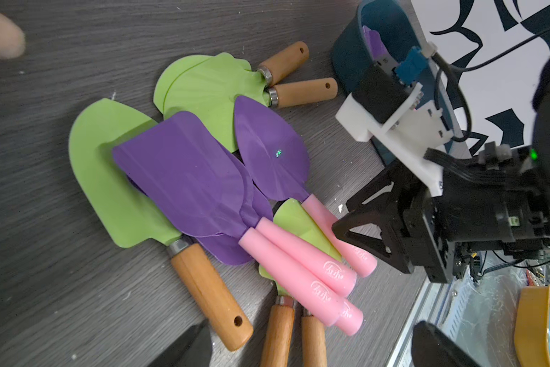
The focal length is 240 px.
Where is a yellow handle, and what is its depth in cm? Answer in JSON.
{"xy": [200, 277], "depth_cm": 16.9}
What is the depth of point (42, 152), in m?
0.149
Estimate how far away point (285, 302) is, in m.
0.214
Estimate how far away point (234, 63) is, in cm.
22.3
